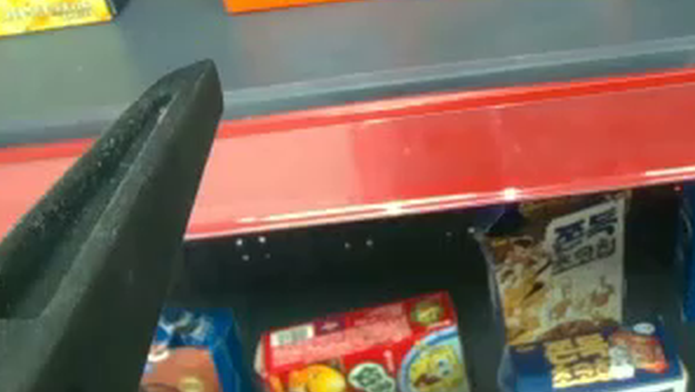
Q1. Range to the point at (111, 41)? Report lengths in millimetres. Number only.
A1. 335

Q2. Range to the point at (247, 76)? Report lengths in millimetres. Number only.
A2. 297

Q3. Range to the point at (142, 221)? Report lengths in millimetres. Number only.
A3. 102

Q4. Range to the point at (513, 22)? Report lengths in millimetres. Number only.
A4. 295

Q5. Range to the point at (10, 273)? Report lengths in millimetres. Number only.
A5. 91

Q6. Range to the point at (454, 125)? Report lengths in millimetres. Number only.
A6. 267

